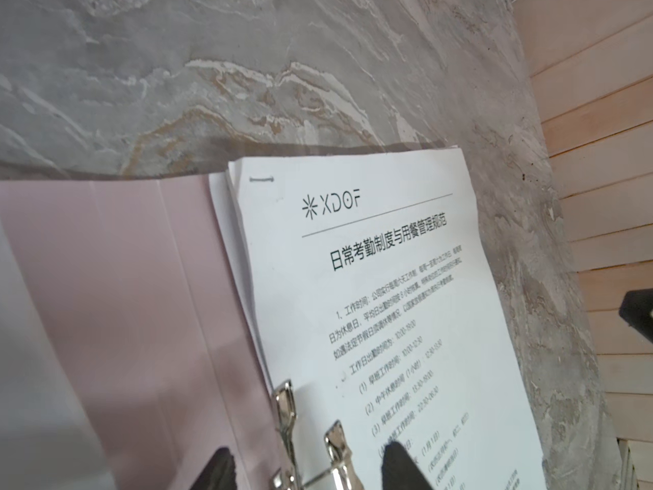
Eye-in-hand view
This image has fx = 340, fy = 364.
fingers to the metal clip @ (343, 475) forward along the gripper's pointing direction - 0.02 metres
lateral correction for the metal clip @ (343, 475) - right
